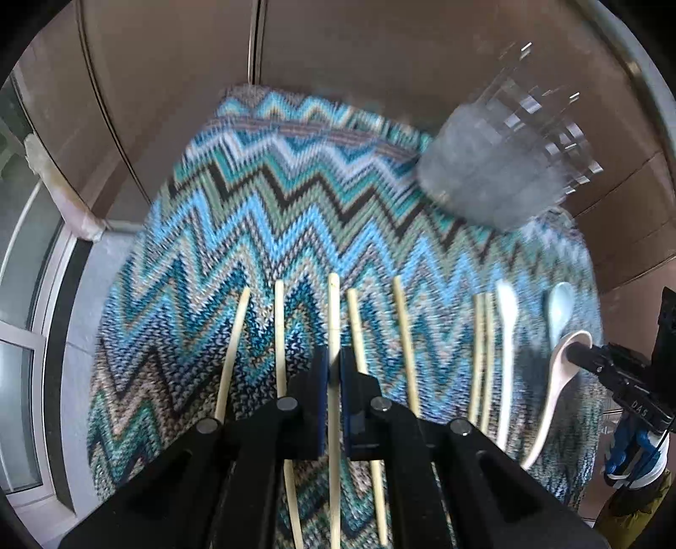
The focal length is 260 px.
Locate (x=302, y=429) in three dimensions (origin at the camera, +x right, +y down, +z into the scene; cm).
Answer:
(-0.9, 4.2, 6.7)

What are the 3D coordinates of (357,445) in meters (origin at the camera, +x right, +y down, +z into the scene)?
(0.006, 0.044, 0.061)

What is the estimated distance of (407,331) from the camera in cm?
16.5

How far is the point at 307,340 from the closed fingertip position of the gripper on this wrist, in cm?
2.4

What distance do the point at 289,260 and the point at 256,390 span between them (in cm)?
8.2

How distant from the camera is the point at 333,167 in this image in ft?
0.646

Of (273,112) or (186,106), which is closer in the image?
(273,112)

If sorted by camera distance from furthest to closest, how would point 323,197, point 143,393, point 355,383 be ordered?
point 323,197
point 143,393
point 355,383

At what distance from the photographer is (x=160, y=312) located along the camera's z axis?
0.433ft

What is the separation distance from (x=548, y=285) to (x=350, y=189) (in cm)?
24.5

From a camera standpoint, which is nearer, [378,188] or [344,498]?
[344,498]

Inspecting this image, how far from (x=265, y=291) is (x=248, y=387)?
5.8 centimetres

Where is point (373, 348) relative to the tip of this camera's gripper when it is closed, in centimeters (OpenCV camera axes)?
(2.4, 0.5, 2.6)

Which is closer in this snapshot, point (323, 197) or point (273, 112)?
point (323, 197)

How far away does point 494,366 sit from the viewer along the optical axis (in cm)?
17.2

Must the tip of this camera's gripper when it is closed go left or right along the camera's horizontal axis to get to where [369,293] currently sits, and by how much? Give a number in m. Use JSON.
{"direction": "right", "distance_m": 0.023}

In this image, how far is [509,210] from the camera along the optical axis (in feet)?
0.623

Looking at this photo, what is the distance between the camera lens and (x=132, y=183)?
368 mm

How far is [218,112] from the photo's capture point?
7.62 inches

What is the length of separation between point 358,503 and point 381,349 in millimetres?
104

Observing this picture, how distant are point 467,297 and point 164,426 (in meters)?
0.230

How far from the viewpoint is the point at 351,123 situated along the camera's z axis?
0.735ft

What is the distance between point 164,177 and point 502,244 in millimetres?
518

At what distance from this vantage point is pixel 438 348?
0.166m

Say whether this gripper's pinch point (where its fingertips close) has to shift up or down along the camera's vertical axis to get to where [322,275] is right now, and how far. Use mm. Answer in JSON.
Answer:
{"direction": "up", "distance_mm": 41}

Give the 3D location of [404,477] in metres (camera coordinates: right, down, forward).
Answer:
(0.016, 0.045, 0.046)

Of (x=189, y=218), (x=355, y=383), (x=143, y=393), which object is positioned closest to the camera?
(x=355, y=383)
